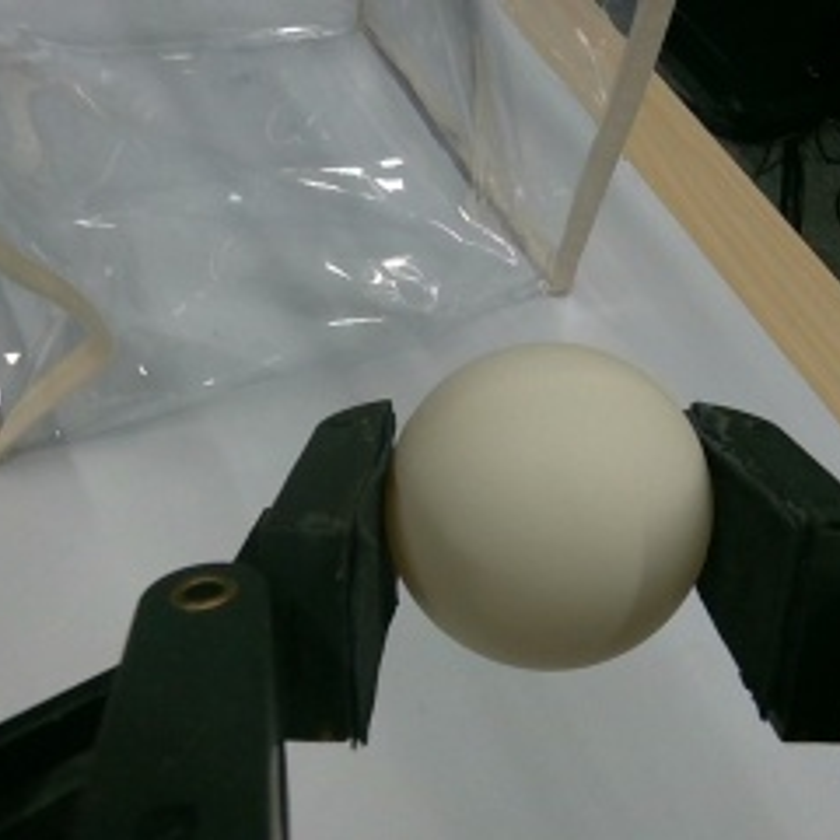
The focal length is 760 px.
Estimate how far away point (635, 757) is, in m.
0.254
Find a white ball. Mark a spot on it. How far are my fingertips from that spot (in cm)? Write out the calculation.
Where the fingertips would meet: pixel (538, 463), depth ≈ 11.2 cm
White ball: pixel (547, 491), depth ≈ 8.2 cm
Ahead = object depth − fingertip depth = 8.2 − 11.2 = -3.0 cm
Right of the fingertips ≈ -0.1 cm
Down from the fingertips ≈ 0.1 cm
Distance = √(ahead² + right² + down²) = √((-3.0)² + (-0.1)² + 0.1²) = 3.0 cm
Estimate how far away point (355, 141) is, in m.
0.374
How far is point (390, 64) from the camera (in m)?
0.411
